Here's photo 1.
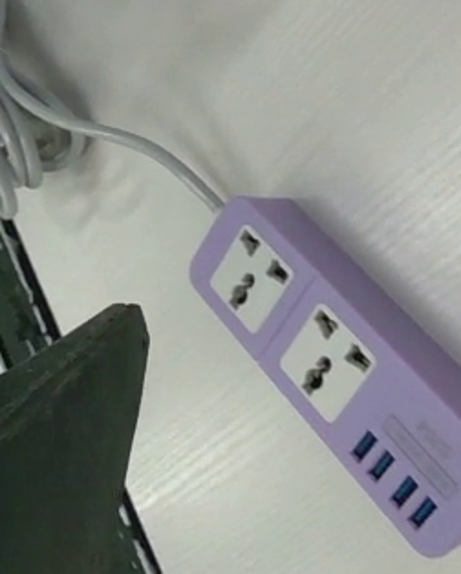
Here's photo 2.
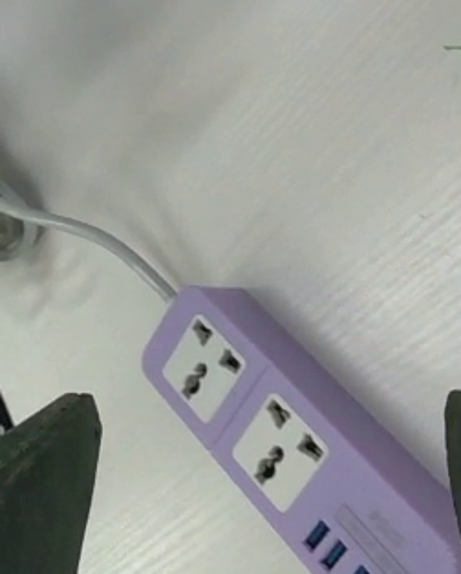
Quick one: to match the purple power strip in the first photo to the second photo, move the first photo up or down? Down
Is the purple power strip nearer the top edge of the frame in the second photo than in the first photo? No
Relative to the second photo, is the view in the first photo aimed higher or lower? Lower
